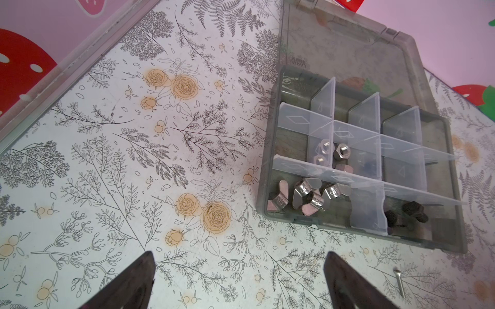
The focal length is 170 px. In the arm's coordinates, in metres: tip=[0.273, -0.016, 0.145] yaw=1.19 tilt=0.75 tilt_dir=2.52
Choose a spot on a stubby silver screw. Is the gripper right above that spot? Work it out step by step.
Stubby silver screw: at (397, 272)
Spot straight below the gripper: (218, 230)
Offset right in the picture: about 0.267 m
Offset up in the picture: about -0.061 m
Picture right, in the arm's axes = (cos(yaw), sin(yaw)) = (cos(1.19), sin(1.19)) = (0.372, 0.928)
Picture up, in the arm's axes = (-sin(yaw), cos(yaw)) = (-0.928, 0.372)
Move = offset right * picture right + offset up * picture up = 0.267 * (0.372, 0.928) + (-0.061) * (-0.928, 0.372) = (0.156, 0.225) m
New position = tip + move = (0.273, -0.016) + (0.156, 0.225) = (0.429, 0.209) m
Distance to move = sqrt(0.156^2 + 0.225^2) = 0.274 m
Lined up (within 0.02 m)? 0.274 >= 0.02, so no
